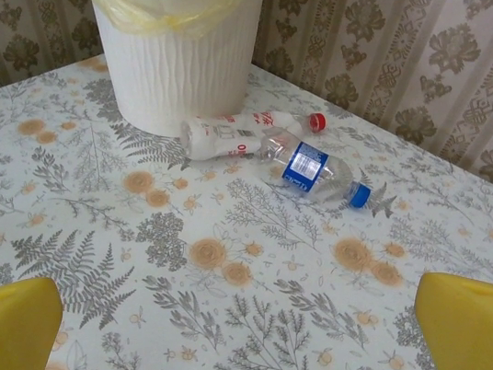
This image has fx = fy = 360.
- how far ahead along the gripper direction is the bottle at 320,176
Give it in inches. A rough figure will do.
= 13
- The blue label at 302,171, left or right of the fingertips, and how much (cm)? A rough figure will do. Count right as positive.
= +9
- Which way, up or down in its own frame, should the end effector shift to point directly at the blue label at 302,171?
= down
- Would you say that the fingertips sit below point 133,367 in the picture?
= no
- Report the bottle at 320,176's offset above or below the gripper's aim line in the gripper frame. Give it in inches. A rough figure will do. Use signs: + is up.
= -6
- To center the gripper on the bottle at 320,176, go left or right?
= right
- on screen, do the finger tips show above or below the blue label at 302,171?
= below
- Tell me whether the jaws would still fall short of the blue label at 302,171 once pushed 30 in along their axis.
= no
